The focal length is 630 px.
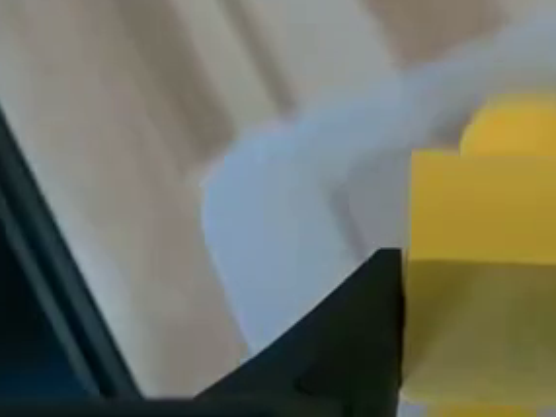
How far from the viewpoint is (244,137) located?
0.227 m

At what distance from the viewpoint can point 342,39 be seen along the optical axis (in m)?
0.208

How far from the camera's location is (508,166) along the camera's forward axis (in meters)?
0.102

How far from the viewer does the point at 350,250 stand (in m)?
0.215

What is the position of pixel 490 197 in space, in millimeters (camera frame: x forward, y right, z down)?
(95, 33, -2)

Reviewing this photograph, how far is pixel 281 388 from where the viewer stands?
63mm

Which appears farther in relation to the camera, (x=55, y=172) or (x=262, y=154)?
(x=55, y=172)

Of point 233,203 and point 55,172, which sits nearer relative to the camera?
point 233,203

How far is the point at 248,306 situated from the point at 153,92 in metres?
0.084

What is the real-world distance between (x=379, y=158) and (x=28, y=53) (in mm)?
143

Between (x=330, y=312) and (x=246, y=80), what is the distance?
156 mm

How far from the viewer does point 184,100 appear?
23.5 cm

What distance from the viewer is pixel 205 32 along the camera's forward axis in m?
0.229

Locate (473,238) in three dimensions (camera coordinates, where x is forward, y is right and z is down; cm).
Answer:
(8.6, 2.7, 0.4)

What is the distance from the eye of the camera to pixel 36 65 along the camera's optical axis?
260mm

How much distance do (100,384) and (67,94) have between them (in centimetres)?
11.0

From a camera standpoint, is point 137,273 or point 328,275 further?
point 137,273
